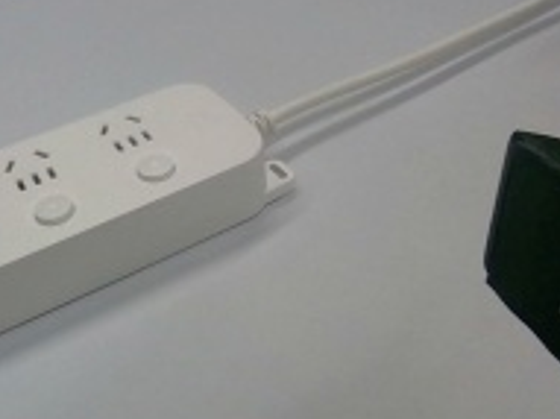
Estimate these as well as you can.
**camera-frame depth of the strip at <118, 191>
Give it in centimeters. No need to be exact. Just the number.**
24

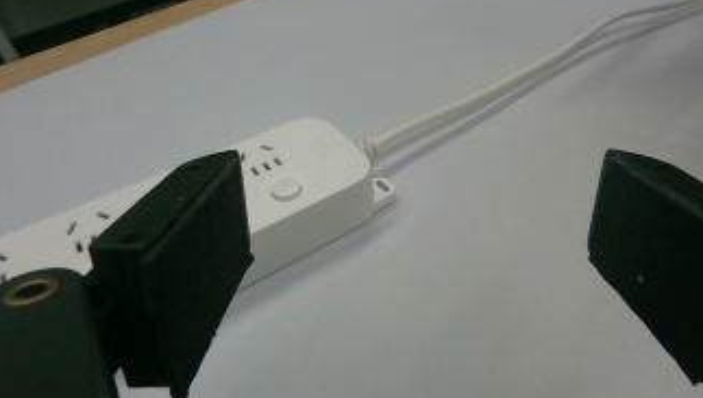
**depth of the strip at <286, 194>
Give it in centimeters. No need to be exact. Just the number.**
23

